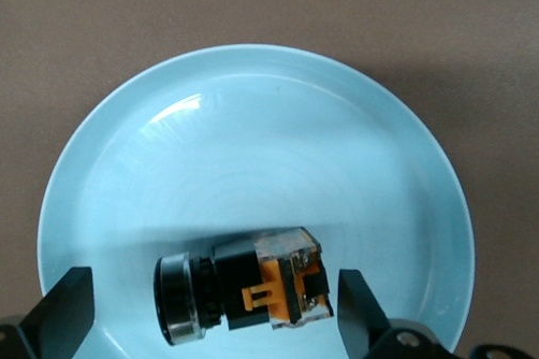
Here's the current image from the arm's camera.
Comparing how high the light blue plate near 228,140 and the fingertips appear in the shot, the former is higher.
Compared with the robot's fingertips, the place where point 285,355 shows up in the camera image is lower.
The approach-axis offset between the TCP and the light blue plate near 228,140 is 2.1 centimeters.
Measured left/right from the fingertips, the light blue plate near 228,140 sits 0.4 centimeters right.
